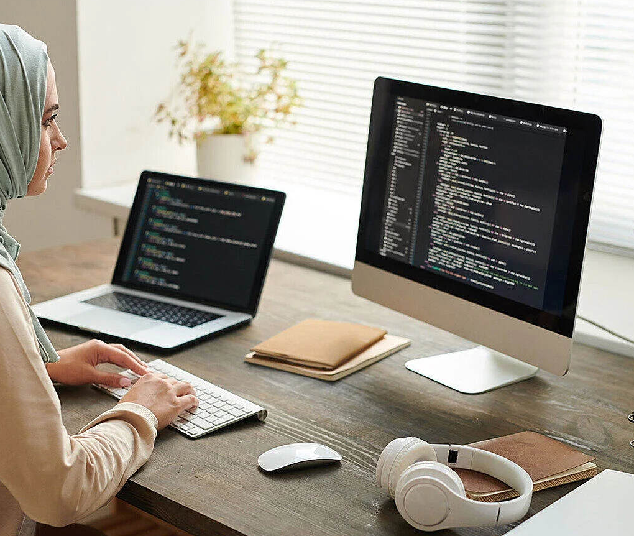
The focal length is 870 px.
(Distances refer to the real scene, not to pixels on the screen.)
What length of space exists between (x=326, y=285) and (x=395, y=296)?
43 cm

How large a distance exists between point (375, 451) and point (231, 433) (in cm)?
21

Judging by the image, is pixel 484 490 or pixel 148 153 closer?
pixel 484 490

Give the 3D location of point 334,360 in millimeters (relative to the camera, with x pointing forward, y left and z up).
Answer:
(1498, -29, -158)

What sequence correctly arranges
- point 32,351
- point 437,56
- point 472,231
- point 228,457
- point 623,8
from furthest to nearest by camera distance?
point 437,56
point 623,8
point 472,231
point 228,457
point 32,351

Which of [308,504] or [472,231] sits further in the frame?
[472,231]

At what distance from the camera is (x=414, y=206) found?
151 centimetres

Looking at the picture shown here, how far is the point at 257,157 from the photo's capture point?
2.72 meters

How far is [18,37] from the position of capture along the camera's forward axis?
1.15 m

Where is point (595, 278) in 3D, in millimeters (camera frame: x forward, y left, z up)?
(1990, -629, -23)

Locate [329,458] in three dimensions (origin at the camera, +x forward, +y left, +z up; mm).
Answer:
(1176, -17, -257)

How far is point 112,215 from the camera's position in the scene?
2.53 m

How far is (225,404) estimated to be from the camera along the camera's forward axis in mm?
1337

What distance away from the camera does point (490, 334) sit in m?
1.42

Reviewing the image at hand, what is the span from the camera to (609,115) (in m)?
2.12

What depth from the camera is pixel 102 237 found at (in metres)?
2.63

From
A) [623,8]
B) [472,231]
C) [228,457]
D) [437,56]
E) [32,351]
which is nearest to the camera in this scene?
[32,351]

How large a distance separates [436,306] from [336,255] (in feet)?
2.13

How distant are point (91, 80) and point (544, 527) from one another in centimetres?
202

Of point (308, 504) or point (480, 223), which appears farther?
point (480, 223)

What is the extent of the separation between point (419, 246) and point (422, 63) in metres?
1.11

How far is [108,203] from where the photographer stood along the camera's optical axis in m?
2.51

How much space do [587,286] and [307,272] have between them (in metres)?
0.63
